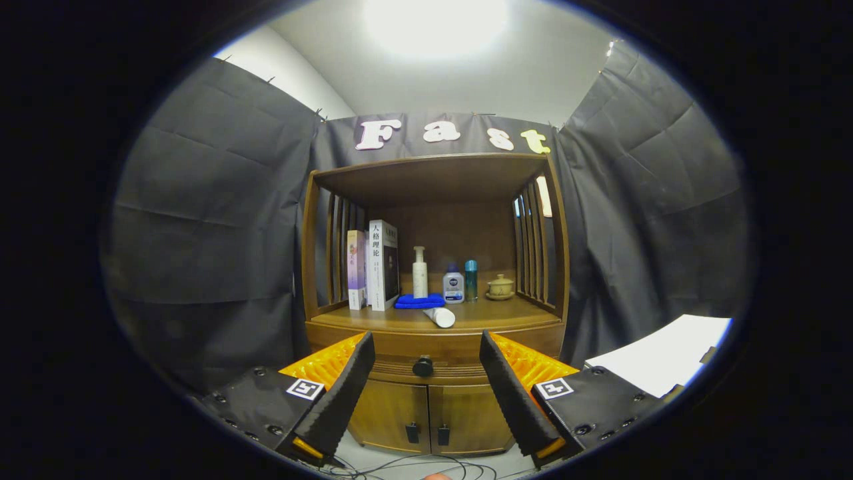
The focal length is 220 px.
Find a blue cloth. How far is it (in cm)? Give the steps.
Location: (407, 302)
Endpoints: (396, 302), (444, 300)
Span in pixels = sqrt((444 - 396)^2 + (302 - 300)^2) = 48 px
Physical span ≈ 13.0 cm
Distance = focal length * physical span / span in pixels = 220 * 13.0 / 48 = 59.6 cm
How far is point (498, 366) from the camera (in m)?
0.10
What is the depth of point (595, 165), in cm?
104.4
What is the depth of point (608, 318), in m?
0.81
